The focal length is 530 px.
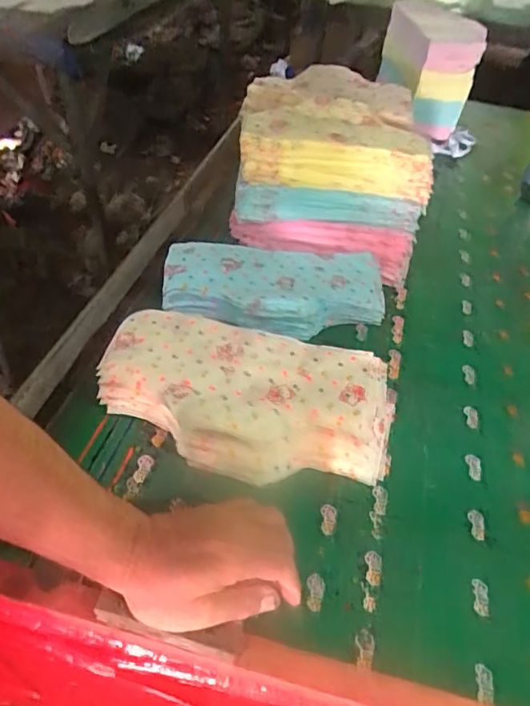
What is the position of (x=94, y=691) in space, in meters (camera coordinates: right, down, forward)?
(-0.133, 0.265, 0.414)

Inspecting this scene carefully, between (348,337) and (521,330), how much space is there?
0.902 ft

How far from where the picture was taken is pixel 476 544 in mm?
543

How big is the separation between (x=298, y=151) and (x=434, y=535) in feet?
1.831

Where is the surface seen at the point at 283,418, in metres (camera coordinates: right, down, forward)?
(0.019, 0.068, 0.548)

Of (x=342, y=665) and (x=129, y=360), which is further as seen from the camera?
(x=129, y=360)

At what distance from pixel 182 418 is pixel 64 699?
252 mm

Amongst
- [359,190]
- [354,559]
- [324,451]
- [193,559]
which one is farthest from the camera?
[359,190]

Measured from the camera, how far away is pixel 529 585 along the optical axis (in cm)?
51.6

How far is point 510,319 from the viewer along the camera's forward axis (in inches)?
32.57

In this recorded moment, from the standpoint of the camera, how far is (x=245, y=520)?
42.6cm

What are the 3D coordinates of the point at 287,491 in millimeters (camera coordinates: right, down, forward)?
(24, 148, 567)

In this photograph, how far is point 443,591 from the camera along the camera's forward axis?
0.502 m

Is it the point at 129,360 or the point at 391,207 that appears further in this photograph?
the point at 391,207

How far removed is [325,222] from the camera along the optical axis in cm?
84.8

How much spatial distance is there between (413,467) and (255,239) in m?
0.460

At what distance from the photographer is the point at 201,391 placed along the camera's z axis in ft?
1.853

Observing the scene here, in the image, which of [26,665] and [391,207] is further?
[391,207]

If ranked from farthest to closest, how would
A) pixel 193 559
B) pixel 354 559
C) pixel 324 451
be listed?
pixel 324 451, pixel 354 559, pixel 193 559

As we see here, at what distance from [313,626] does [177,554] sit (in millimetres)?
160

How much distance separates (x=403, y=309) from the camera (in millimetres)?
837

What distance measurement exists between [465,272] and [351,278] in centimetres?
24.9

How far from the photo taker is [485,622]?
1.591 ft
